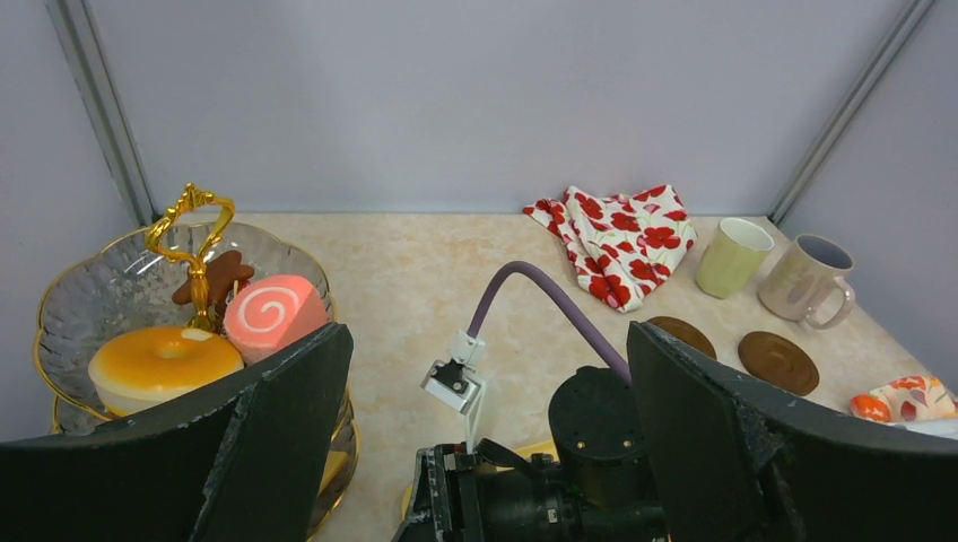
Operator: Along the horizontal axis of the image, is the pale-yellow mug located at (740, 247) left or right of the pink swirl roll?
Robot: right
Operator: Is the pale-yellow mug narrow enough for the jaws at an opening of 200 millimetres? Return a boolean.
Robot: true
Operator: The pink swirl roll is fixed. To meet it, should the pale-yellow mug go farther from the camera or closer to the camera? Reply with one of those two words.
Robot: closer
